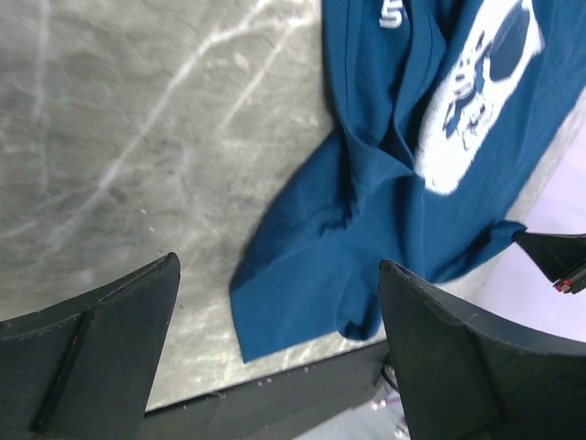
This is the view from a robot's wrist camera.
[INFO] deeper of the spot at pixel (231, 396) and the spot at pixel (260, 247): spot at pixel (231, 396)
[INFO] spatial distance the spot at pixel (231, 396) to the spot at pixel (260, 247) (cm): 14
[INFO] spatial distance the spot at pixel (510, 180) to the spot at pixel (492, 261) (cm): 25
[INFO] depth to the spot at pixel (492, 261) (cm): 70
[INFO] the spot at pixel (445, 364) distance from the spot at pixel (24, 52) (cm): 15
